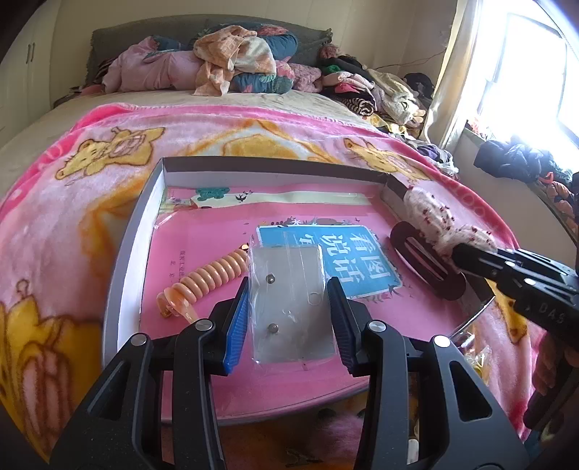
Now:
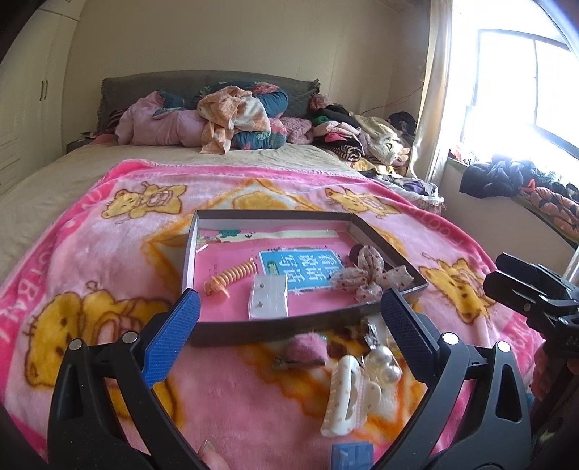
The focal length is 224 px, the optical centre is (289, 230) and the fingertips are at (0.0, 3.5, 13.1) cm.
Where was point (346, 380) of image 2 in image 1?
out of view
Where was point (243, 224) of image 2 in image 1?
[235, 179]
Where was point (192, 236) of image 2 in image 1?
[150, 197]
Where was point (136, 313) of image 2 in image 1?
[62, 346]
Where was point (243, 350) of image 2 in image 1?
[230, 436]
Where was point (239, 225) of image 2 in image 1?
[228, 180]
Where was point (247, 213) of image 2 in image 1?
[242, 163]
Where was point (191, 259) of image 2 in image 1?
[143, 240]
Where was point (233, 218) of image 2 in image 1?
[220, 169]
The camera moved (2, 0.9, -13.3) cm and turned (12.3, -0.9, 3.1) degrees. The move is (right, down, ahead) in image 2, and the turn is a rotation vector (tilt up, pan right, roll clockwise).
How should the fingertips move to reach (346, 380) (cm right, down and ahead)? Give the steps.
In image 1: out of view, so can't triangulate
Estimated depth ≈ 15.1 cm
Right of the camera ≈ 4.8 cm
Down from the camera ≈ 12.6 cm
Offset = (right, down, depth) − fingertips = (4.8, 12.6, 15.1) − (0.0, 3.5, 13.1) = (4.8, 9.1, 2.0) cm
Would closing now pinch that exact spot? no
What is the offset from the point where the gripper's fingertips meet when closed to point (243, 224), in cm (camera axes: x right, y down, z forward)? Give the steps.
In image 1: (235, 179)
Lens distortion: small
With the camera's turn undone = (235, 179) rotated by (-12.3, 0.9, -3.1) degrees = (239, 231)
Parallax in y = 231 − 224 = 7 px, too small to triangulate
Estimated depth ≈ 37.9 cm
Right of the camera = (x − centre x) × depth ÷ focal length = (243 − 289) × 37.9 ÷ 224 = -7.8 cm
Down from the camera = (y − centre y) × depth ÷ focal length = (224 − 230) × 37.9 ÷ 224 = -1.0 cm
Offset = (right, down, depth) − fingertips = (-7.8, -1.0, 37.9) − (0.0, 3.5, 13.1) = (-7.8, -4.5, 24.8) cm
Would closing now pinch that exact spot? no
